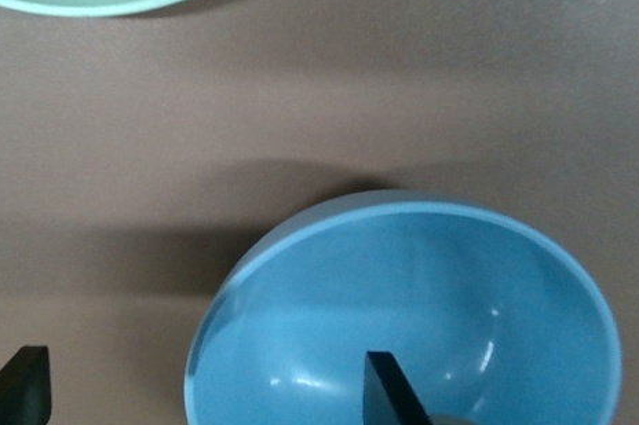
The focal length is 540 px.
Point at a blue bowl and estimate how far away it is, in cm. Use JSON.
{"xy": [499, 329], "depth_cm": 19.9}
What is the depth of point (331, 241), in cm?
20.4
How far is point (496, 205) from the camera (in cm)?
20.4
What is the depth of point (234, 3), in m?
0.18
